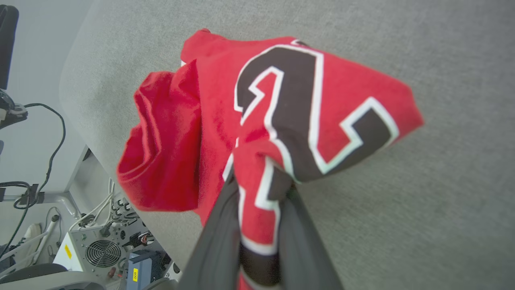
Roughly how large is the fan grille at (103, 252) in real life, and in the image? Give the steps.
True size ≈ 8.0 cm
Edge pixels: (103, 240), (103, 267)
Size in the image = 267 - 240 = 27 px
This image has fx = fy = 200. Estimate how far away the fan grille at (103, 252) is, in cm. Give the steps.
Distance from the camera = focal length · true size / size in the image = 200 · 8.0 / 27 = 59.3 cm
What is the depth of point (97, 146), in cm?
32.0
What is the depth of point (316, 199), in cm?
14.5
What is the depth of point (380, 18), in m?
0.146
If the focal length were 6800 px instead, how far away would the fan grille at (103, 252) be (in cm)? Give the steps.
Distance from the camera = focal length · true size / size in the image = 6800 · 8.0 / 27 = 2014.8 cm
